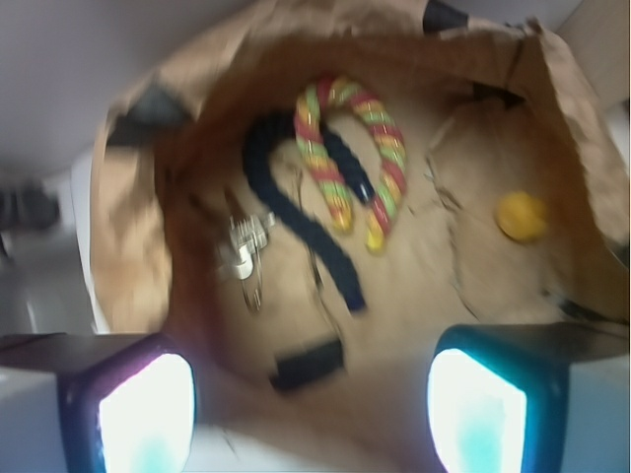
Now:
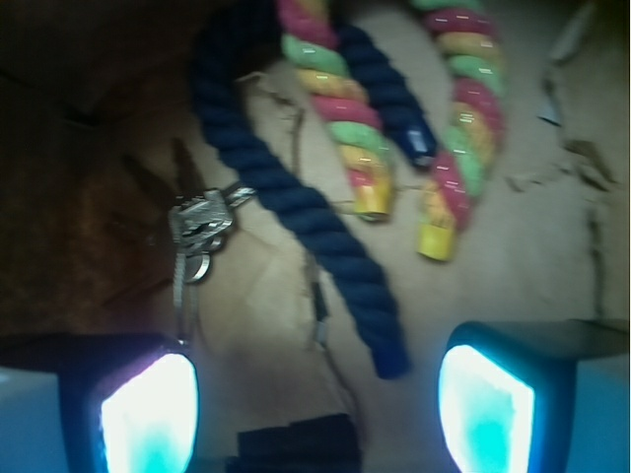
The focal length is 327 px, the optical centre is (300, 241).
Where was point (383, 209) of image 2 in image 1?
[348, 226]
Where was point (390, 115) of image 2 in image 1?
[350, 177]
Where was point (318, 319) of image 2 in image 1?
[317, 286]
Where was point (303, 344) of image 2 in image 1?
[308, 300]
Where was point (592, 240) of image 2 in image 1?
[451, 238]
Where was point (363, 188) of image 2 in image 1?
[336, 215]
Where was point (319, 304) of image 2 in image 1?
[317, 277]
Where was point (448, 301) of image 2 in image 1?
[382, 271]
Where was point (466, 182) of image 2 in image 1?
[388, 210]
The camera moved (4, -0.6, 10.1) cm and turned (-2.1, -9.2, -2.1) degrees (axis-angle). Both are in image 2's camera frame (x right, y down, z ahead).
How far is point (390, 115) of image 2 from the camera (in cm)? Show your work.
Same point in image 1: (350, 177)
Lens distortion: small
Corrected for the turn = (350, 177) rotated by (2.1, 9.2, 2.1) degrees = (409, 165)
Shift in y = 165 − 115 = 50 px
Pixels from centre = 165 − 241 = -76 px
Depth = (focal length × move down − pixels from centre × move ahead) / shift = (327 × (-0.6) − (-76) × 10.1) / 50 = (-196.2 − (-767.6)) / 50 = 571.4 / 50 = 11.4 cm
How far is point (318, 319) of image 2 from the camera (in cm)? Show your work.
Same point in image 1: (317, 286)
Lens distortion: small
Corrected for the turn = (317, 286) rotated by (2.1, 9.2, 2.1) degrees = (369, 276)
Shift in x = 369 − 318 = 51 px
Pixels from centre = 369 − 300 = 69 px
Depth = (focal length × move right − pixels from centre × move ahead) / shift = (327 × 4 − 69 × 10.1) / 51 = (1308 − 696.9) / 51 = 611.1 / 51 = 12.0 cm
